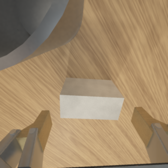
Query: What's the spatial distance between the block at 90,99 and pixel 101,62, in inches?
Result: 2.3 in or so.
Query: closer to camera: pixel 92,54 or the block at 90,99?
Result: That would be the block at 90,99.
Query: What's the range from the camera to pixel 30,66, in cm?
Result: Approximately 13.2 cm.
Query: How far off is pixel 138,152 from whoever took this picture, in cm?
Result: It's about 21.7 cm away.
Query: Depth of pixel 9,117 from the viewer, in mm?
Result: 166 mm or so.
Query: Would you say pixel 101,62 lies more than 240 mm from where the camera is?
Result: No.
